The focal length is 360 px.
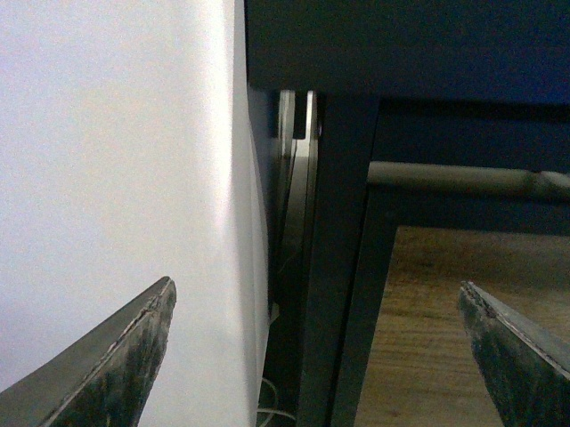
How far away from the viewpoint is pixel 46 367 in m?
0.066

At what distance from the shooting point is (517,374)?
3.10 inches

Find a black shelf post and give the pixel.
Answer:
[333, 266]

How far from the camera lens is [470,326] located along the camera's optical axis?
3.74 inches

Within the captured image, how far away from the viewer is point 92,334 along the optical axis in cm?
7.4

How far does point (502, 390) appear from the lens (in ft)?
0.273

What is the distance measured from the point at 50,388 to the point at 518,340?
94 millimetres

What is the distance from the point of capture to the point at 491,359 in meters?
0.087

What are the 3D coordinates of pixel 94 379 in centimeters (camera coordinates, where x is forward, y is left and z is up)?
(6.6, 3.5, -3.0)

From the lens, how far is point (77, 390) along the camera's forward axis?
0.061m

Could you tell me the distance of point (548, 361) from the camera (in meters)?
0.071

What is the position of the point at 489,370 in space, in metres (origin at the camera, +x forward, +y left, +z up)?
(0.087, -0.051, -0.038)

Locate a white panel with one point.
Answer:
(116, 178)
